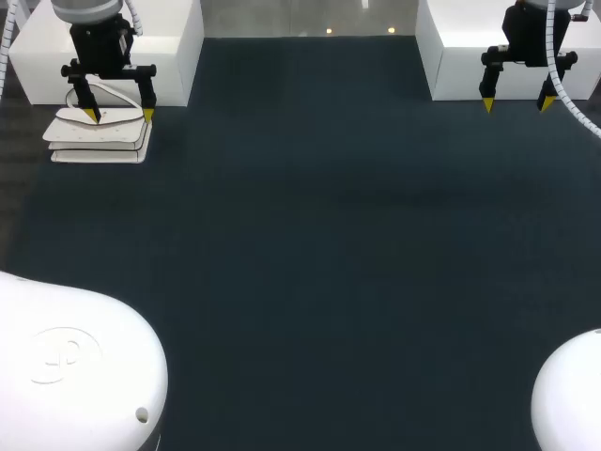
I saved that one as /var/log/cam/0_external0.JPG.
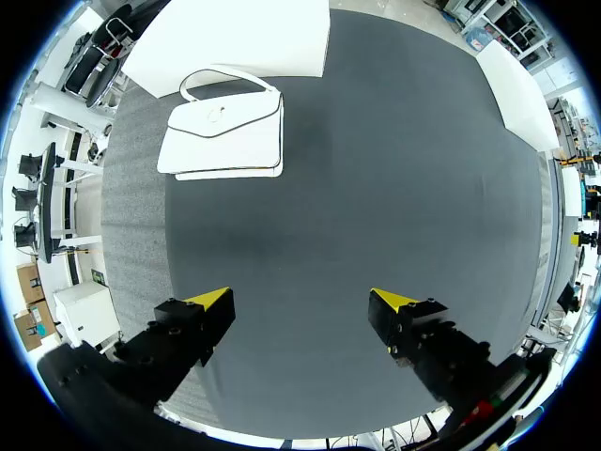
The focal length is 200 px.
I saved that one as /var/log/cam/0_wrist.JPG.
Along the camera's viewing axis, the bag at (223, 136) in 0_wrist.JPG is 24.8 centimetres out.
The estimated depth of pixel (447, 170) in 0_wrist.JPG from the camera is 31.1 centimetres.
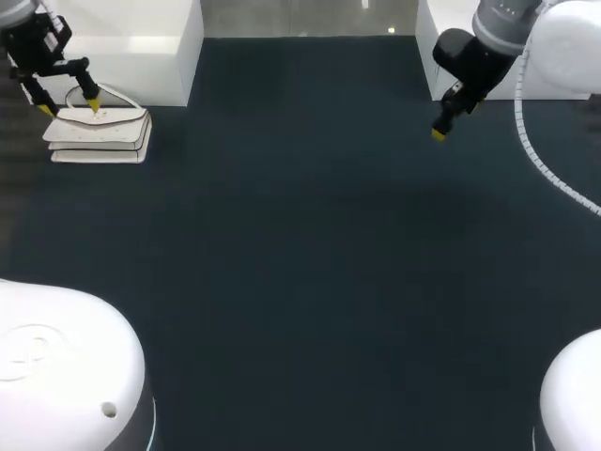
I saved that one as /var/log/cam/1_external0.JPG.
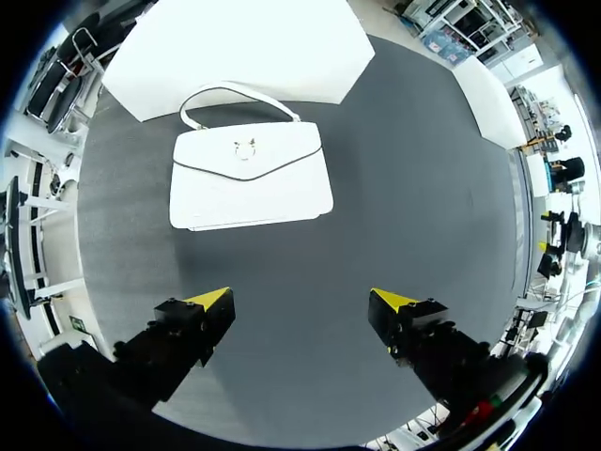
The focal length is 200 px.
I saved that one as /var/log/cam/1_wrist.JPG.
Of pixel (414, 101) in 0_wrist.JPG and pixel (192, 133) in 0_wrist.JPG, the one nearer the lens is pixel (192, 133) in 0_wrist.JPG.
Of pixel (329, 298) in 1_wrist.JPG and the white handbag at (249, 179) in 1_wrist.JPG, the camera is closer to the white handbag at (249, 179) in 1_wrist.JPG.
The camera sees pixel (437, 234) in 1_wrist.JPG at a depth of 35.6 centimetres.
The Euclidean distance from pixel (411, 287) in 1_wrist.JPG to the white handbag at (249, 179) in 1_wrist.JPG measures 34.9 centimetres.
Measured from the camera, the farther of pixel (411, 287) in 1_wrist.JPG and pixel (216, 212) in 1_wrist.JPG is pixel (411, 287) in 1_wrist.JPG.
